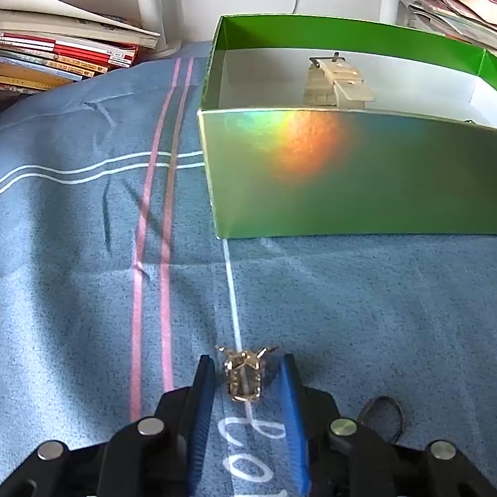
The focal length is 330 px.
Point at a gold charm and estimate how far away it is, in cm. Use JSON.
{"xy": [245, 370], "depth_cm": 12.7}
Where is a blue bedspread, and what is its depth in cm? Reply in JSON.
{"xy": [62, 282], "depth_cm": 15.9}
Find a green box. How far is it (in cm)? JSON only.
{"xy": [287, 167], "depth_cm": 13.0}
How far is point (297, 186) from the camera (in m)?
0.139
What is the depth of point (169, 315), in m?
0.147
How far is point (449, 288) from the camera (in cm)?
14.7
